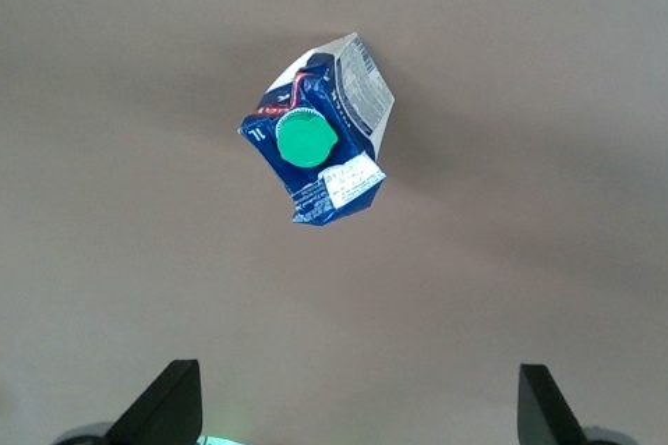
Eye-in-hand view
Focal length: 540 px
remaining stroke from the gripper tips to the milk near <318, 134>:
0.149 metres
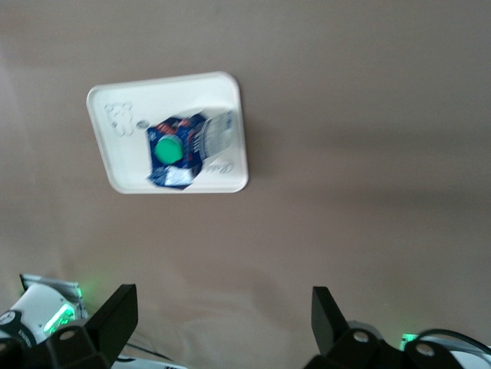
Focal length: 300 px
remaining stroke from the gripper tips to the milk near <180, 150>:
0.218 metres
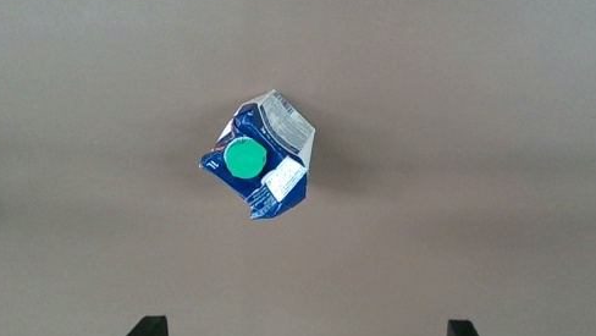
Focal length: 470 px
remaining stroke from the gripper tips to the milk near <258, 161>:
0.226 metres
